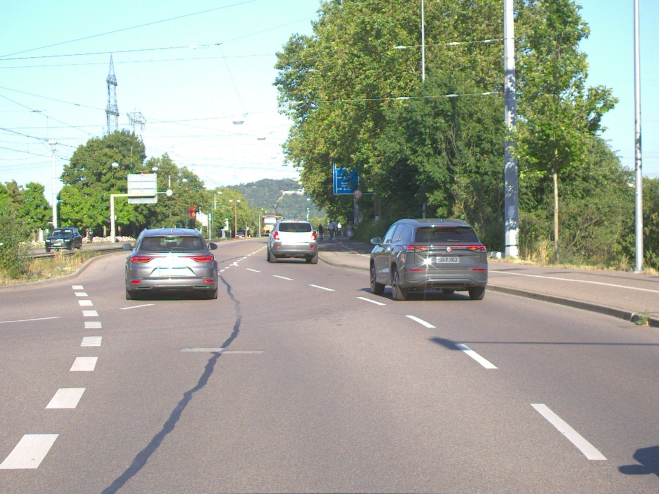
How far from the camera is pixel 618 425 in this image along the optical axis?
10.9m

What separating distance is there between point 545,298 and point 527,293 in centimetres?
183

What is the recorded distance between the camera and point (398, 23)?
223ft

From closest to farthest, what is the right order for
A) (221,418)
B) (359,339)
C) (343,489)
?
(343,489), (221,418), (359,339)

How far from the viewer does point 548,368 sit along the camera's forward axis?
15.1 meters

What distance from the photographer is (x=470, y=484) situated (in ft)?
27.5

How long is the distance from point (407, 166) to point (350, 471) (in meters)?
58.8

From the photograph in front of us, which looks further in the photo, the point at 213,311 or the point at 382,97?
the point at 382,97

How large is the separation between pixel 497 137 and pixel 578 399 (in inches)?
1848

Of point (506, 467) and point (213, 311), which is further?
point (213, 311)

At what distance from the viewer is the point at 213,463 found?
9178mm

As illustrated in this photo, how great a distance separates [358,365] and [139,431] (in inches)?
198

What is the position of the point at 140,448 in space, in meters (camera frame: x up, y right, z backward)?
(-1.38, -1.31, -9.77)

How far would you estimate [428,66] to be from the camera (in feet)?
210

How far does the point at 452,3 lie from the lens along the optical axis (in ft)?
205

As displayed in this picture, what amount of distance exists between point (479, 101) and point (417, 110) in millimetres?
2649

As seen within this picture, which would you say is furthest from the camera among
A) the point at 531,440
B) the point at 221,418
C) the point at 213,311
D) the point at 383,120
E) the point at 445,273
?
the point at 383,120

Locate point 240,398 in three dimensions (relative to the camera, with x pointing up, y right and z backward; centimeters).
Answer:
(-136, -80, -1272)

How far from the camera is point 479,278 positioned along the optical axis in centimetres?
2693

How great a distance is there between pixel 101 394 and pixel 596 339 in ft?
25.8

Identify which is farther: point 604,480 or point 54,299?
point 54,299

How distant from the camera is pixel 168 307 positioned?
2574 centimetres

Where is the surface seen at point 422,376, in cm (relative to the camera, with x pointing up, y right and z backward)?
(-131, 96, -1445)
